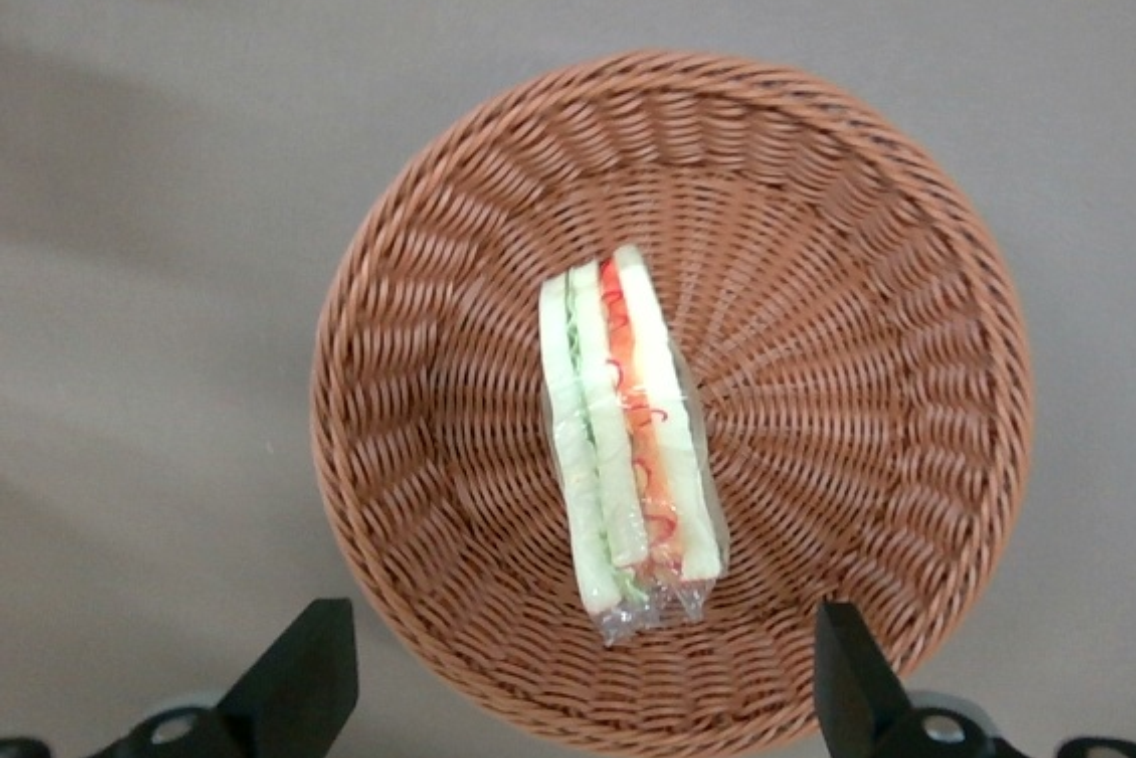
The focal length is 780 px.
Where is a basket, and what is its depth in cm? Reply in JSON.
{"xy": [837, 294], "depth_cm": 34.6}
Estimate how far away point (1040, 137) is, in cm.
35.3
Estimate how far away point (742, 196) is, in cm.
34.5
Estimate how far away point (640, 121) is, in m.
0.32
